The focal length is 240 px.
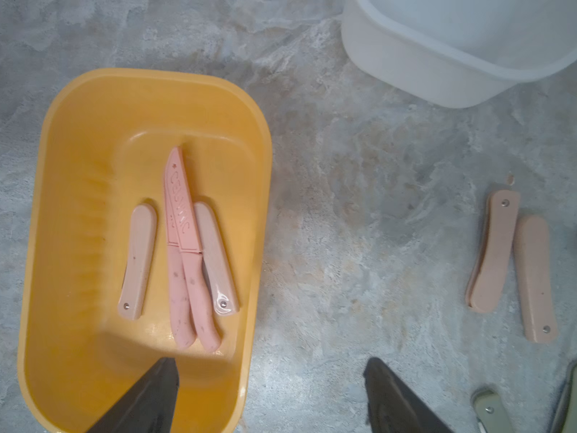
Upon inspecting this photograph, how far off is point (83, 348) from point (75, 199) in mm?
128

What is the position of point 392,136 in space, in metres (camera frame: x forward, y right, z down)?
(0.234, 0.094, -0.068)

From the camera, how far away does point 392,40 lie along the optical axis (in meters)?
0.179

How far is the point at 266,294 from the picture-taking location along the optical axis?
0.226 meters

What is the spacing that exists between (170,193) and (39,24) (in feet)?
0.742

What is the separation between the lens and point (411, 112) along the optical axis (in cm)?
23.6

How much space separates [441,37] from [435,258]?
188 millimetres

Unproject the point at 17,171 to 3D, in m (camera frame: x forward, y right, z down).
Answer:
(0.230, -0.280, -0.044)

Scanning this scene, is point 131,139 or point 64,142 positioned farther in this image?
point 131,139

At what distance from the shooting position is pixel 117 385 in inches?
8.24

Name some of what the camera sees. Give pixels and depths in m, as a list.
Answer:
- white box [419, 75]: 0.200 m
- yellow storage box [56, 244]: 0.176 m

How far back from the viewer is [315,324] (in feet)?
0.739

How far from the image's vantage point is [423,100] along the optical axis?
0.237m

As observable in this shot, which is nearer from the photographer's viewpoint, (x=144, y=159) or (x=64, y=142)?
(x=64, y=142)

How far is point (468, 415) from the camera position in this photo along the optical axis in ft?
0.731

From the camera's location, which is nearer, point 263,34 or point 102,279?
point 102,279

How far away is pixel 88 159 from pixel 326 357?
0.267 m

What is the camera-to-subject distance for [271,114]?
9.24 inches
